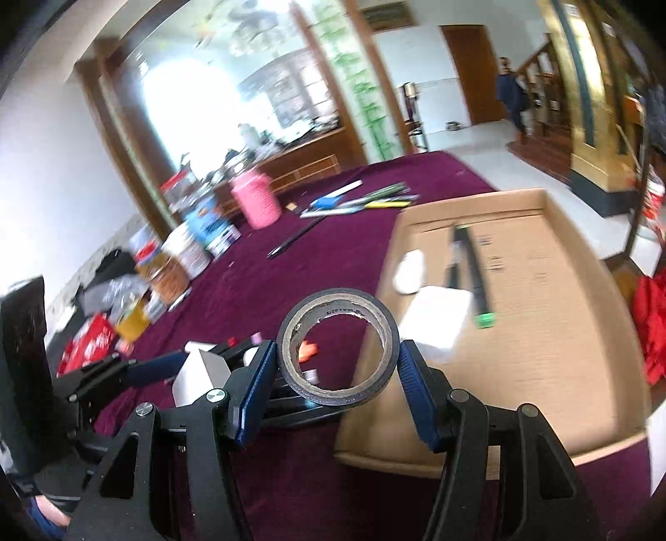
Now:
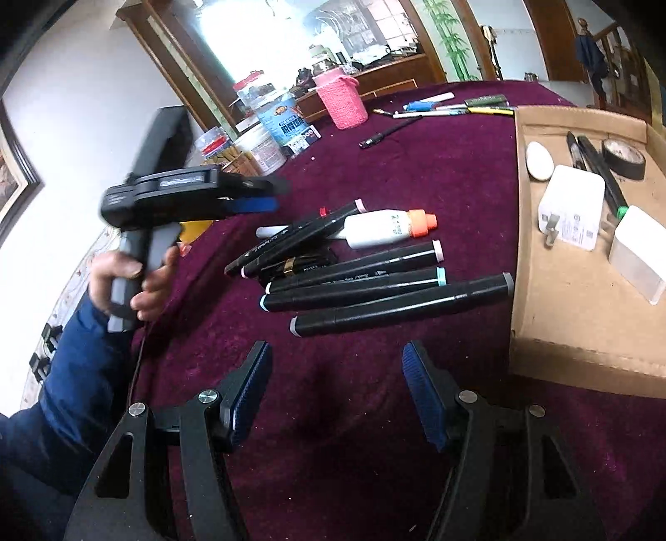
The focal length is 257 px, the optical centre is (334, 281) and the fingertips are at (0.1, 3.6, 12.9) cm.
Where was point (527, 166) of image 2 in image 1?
[395, 283]
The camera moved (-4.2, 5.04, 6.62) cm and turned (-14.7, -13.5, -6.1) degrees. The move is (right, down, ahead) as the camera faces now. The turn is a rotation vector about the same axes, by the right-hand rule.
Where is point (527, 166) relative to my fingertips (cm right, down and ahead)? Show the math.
Same point in image 1: (395, 283)
Lens distortion: too large to triangulate
Depth ≈ 15.9 cm
Right of the camera ≈ 16.8 cm
Down from the camera ≈ -10.1 cm
From the fingertips = (right, down, depth) - fingertips = (16.8, -10.1, 15.9) - (0.1, 3.6, 12.9) = (16.7, -13.7, 3.0) cm
Would the fingertips close on that exact spot? no
